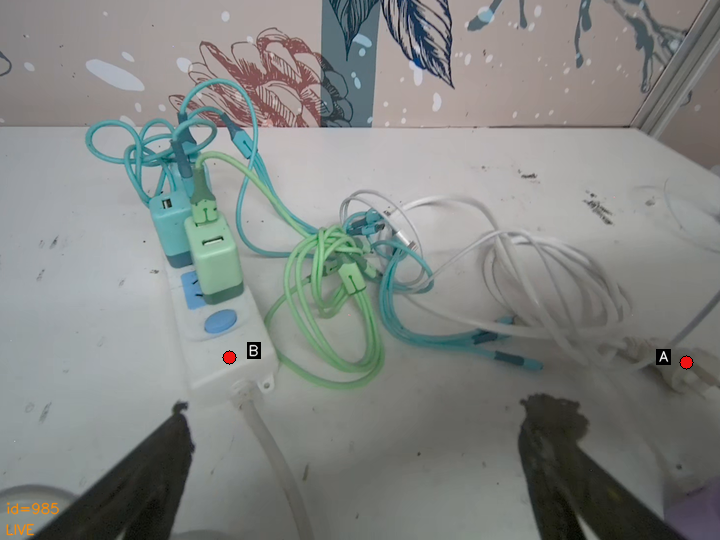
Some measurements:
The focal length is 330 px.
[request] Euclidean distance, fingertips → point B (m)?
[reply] 0.132 metres
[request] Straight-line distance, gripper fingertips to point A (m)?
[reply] 0.299 metres
